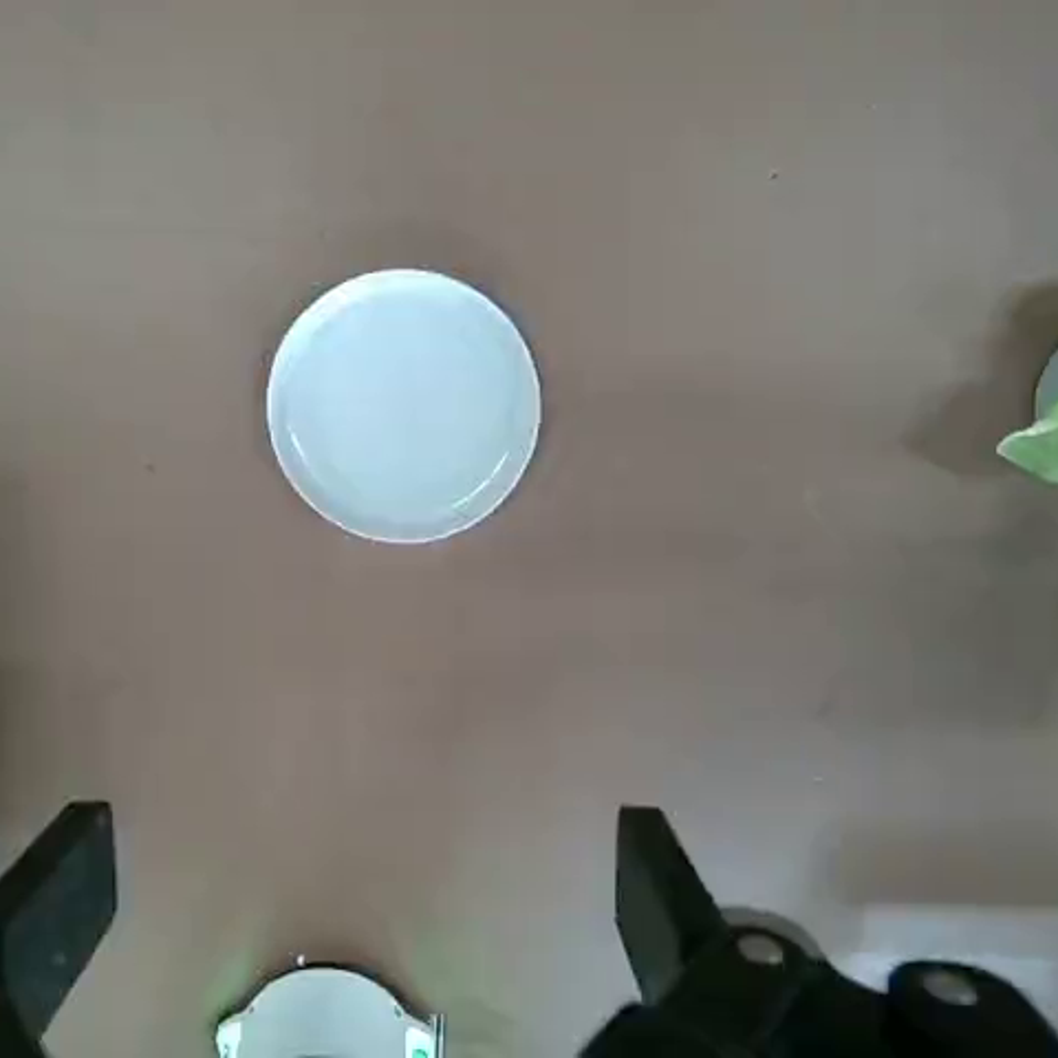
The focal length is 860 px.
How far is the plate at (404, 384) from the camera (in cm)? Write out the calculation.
Actual size ~ 18.5 cm
Opposite edges: (403, 270), (403, 543)
Apparent size = 543 - 270 = 273 px
Distance from the camera = focal length * actual size / apparent size = 860 * 18.5 / 273 = 58.3 cm
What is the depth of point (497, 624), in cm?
64.2
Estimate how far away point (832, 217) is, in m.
0.562
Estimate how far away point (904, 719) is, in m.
0.665
